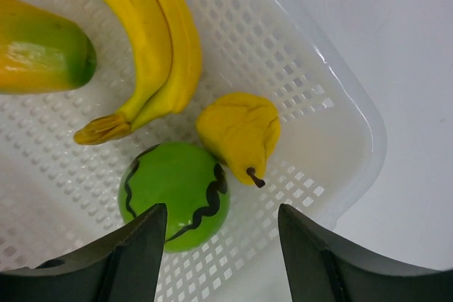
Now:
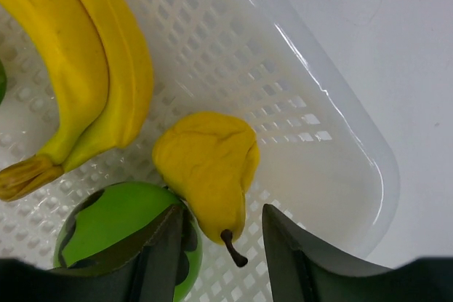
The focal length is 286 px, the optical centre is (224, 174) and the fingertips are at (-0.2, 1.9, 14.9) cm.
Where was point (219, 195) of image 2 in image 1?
[246, 145]
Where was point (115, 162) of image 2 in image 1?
[165, 133]
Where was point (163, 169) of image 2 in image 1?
[203, 132]
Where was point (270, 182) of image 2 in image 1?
[288, 152]
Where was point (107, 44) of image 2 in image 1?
[174, 34]
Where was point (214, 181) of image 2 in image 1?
[244, 136]
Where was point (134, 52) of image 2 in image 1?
[191, 42]
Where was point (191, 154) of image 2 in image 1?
[227, 119]
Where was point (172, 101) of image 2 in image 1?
[213, 87]
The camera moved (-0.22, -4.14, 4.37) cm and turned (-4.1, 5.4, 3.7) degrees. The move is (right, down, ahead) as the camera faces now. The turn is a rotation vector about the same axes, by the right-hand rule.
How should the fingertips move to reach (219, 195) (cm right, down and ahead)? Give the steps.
Same point in image 1: (246, 145)
Lens distortion: small
With the camera's turn undone = (246, 145) rotated by (4.1, -5.4, -3.7) degrees = (216, 124)
Disparity in y = 124 − 195 = -71 px
Pixels from centre = 124 − 174 = -50 px
Depth = (focal length × move down − pixels from centre × move ahead) ÷ disparity = (286 × (-4.14) − (-50) × 4.37) ÷ (-71) = (-1184.04 − (-218.5)) ÷ (-71) = -965.54 ÷ (-71) = 13.6 cm
Right of the camera = (x − centre x) × depth ÷ focal length = (219 − 224) × 13.6 ÷ 286 = -0.2 cm
Down from the camera = (y − centre y) × depth ÷ focal length = (195 − 174) × 13.6 ÷ 286 = 1.0 cm
Offset = (right, down, depth) − fingertips = (-0.2, 1.0, 13.6) − (-0.2, 1.9, 14.9) = (0.0, -0.9, -1.3) cm
Would the fingertips close on that exact spot? maybe
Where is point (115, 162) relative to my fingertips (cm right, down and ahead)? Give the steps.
Same point in image 1: (165, 133)
Lens distortion: small
With the camera's turn undone = (165, 133) rotated by (4.1, -5.4, -3.7) degrees = (132, 116)
Disparity in y = 116 − 162 = -46 px
Pixels from centre = 116 − 174 = -58 px
Depth = (focal length × move down − pixels from centre × move ahead) ÷ disparity = (286 × (-4.14) − (-58) × 4.37) ÷ (-46) = (-1184.04 − (-253.46)) ÷ (-46) = -930.58 ÷ (-46) = 20.2 cm
Right of the camera = (x − centre x) × depth ÷ focal length = (115 − 224) × 20.2 ÷ 286 = -7.7 cm
Down from the camera = (y − centre y) × depth ÷ focal length = (162 − 174) × 20.2 ÷ 286 = -0.8 cm
Offset = (right, down, depth) − fingertips = (-7.7, -0.8, 20.2) − (-0.2, 1.9, 14.9) = (-7.5, -2.7, 5.3) cm
Would the fingertips close on that exact spot? no
